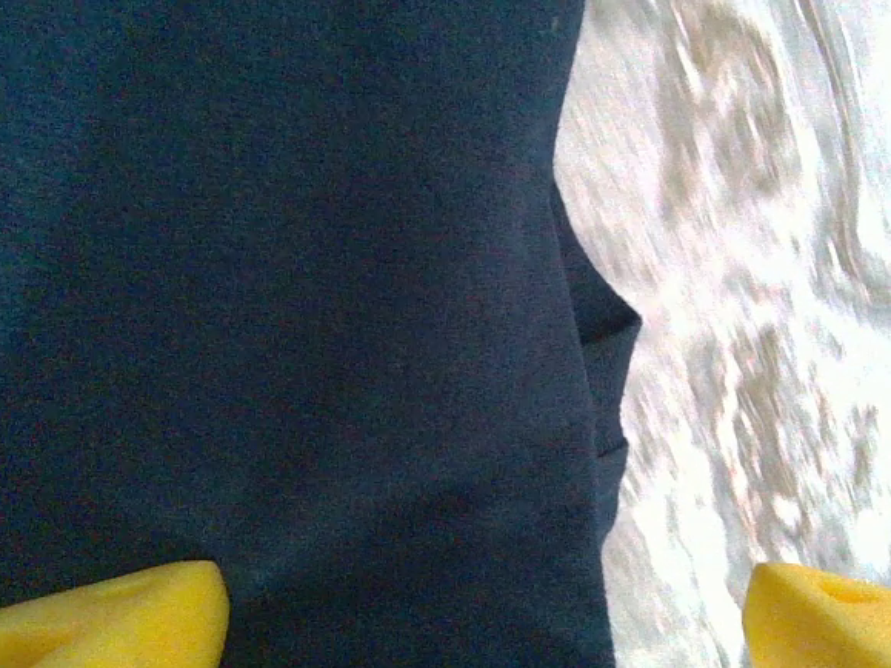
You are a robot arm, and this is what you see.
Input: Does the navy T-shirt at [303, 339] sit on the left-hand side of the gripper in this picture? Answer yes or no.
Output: Yes.
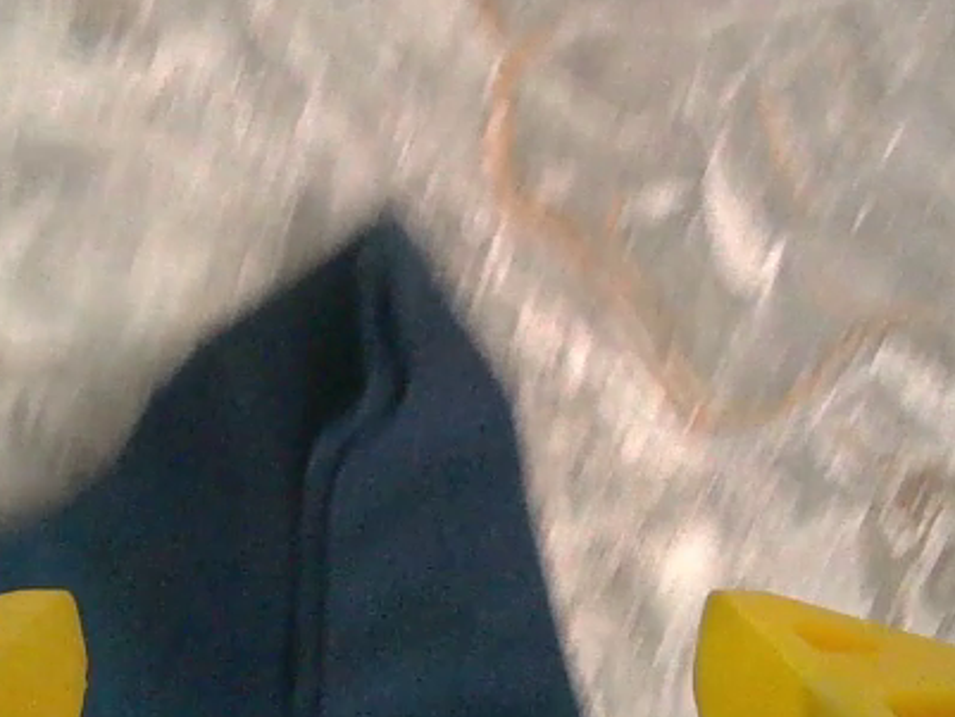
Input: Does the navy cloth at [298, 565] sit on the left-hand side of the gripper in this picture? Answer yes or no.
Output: Yes.
